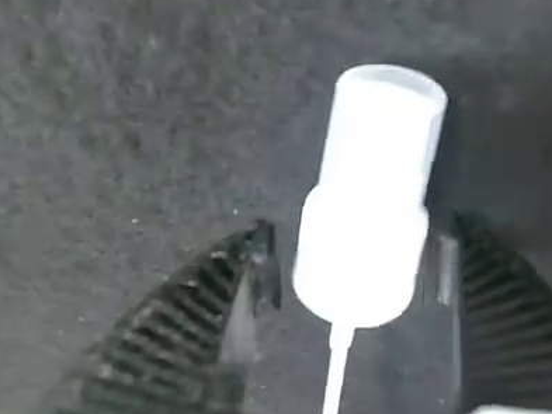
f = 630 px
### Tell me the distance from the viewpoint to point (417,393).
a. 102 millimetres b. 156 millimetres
b.

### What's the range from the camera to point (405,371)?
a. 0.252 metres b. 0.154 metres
b.

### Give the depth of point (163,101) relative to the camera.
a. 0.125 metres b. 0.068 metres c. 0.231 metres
a.

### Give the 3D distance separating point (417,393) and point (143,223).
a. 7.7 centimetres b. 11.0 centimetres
a.

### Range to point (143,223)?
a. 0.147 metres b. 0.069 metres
a.

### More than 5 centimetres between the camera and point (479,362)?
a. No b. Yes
b.

